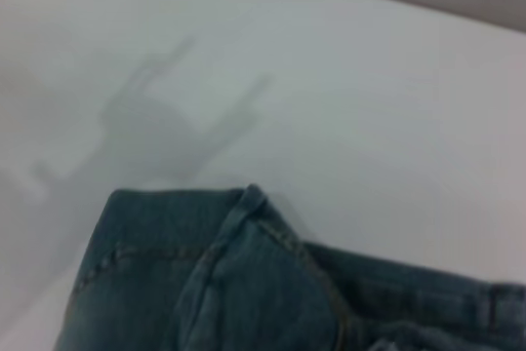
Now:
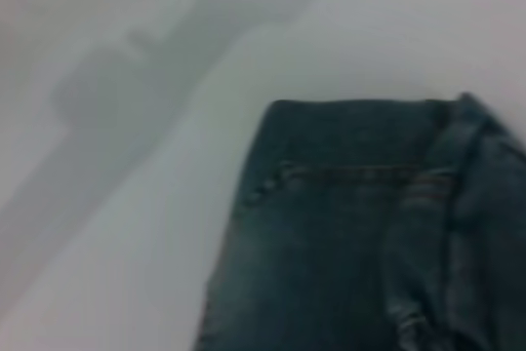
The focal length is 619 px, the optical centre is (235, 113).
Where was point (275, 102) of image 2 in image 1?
[115, 192]
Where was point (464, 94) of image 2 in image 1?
[251, 185]
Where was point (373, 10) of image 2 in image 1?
[198, 115]
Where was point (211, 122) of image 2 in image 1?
[63, 208]
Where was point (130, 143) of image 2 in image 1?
out of view
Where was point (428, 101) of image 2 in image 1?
[230, 192]
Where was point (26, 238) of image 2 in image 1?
out of view
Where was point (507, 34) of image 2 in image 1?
[290, 138]
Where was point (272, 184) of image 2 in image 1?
[107, 262]
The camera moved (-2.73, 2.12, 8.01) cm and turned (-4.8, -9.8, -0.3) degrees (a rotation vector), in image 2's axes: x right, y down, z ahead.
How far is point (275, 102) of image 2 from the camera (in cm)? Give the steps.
Same point in image 1: (115, 192)
Lens distortion: small
Without the rotation = (115, 192) rotated by (4.8, 9.8, 0.3) degrees = (223, 138)
Parallax in x = 223 - 275 = -52 px
Pixels from centre = 223 - 235 = -12 px
Depth = (focal length × move right - pixels from centre × move ahead) / parallax = (619 × (-2.73) - (-12) × 8.01) / (-52) = (-1689.87 - (-96.12)) / (-52) = -1593.75 / (-52) = 30.6 cm
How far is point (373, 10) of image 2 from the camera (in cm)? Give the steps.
Same point in image 1: (198, 115)
Lens distortion: small
Without the rotation = (198, 115) rotated by (4.8, 9.8, 0.3) degrees = (304, 63)
Parallax in x = 304 - 373 = -69 px
Pixels from centre = 304 - 235 = 69 px
Depth = (focal length × move right - pixels from centre × move ahead) / parallax = (619 × (-2.73) - 69 × 8.01) / (-69) = (-1689.87 - 552.69) / (-69) = -2242.56 / (-69) = 32.5 cm
